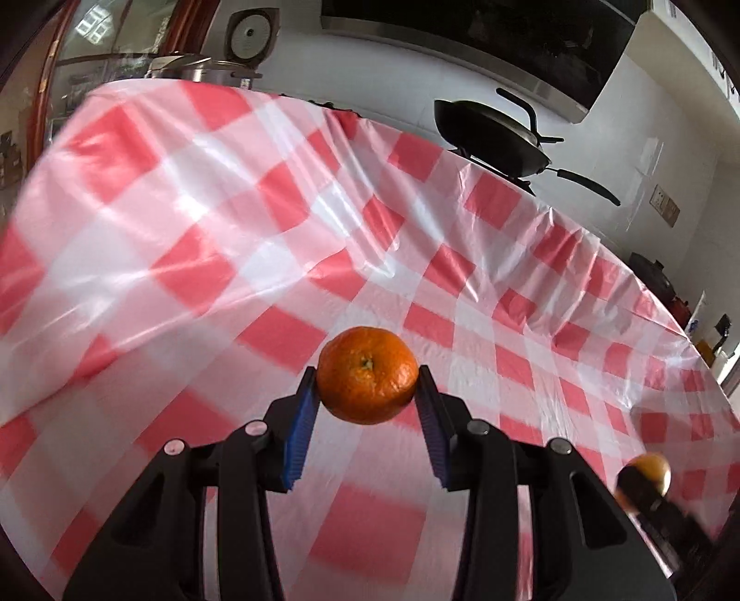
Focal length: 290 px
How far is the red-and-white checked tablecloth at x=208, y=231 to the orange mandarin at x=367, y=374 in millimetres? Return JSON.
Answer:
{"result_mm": 172}
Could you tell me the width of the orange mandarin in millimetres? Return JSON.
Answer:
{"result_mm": 38}
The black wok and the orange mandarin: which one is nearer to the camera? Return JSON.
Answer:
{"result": "orange mandarin"}
